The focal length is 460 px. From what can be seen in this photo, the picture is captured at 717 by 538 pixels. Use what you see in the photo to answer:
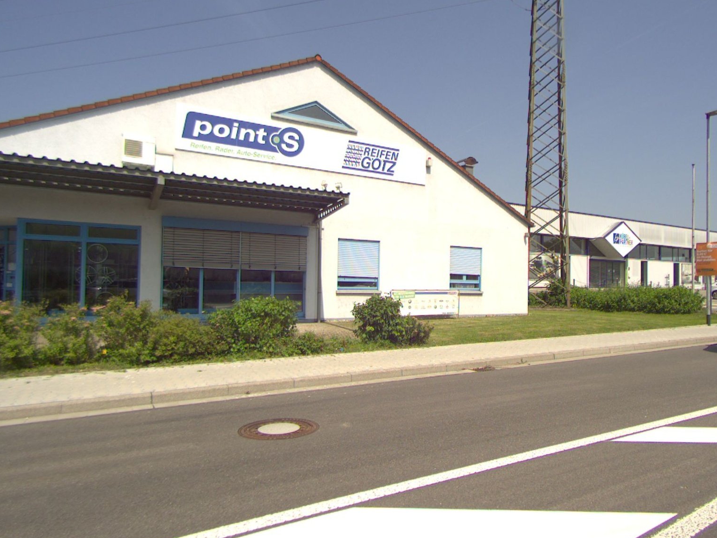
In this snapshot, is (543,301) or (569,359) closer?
(569,359)

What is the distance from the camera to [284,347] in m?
9.42

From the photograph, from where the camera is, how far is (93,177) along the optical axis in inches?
478

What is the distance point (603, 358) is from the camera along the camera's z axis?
31.1 feet

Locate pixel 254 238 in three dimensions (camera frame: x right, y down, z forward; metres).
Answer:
(-3.30, -0.92, 14.88)

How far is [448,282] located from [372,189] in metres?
5.01

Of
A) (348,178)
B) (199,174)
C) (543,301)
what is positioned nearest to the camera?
(199,174)

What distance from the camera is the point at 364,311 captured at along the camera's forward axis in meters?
10.5

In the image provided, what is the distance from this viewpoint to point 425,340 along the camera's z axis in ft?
36.4

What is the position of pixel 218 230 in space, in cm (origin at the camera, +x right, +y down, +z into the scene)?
(-427, -113, 1439)

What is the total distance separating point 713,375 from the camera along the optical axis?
292 inches

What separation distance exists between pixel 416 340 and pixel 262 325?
12.2ft

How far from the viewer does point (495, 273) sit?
19889 mm

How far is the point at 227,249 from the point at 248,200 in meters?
1.62

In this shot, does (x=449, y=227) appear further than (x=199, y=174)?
Yes

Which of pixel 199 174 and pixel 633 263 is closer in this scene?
pixel 199 174

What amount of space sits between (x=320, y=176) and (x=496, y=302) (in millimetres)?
9389

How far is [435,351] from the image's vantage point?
31.3ft

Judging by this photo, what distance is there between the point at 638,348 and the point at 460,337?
4.32 m

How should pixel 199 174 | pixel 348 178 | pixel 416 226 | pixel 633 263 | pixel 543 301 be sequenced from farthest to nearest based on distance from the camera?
pixel 633 263, pixel 543 301, pixel 416 226, pixel 348 178, pixel 199 174

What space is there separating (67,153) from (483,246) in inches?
585

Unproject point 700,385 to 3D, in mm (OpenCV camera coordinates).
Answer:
(5000, 1641, 6574)

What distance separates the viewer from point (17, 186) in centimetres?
1215
